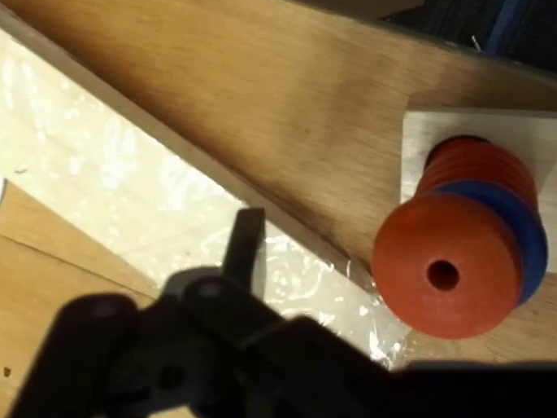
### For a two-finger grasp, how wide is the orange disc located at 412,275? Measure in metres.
0.036 metres

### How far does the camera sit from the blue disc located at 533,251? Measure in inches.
6.0 inches

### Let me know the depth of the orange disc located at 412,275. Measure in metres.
0.146 metres

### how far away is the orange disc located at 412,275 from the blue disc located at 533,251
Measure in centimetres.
3.3 centimetres

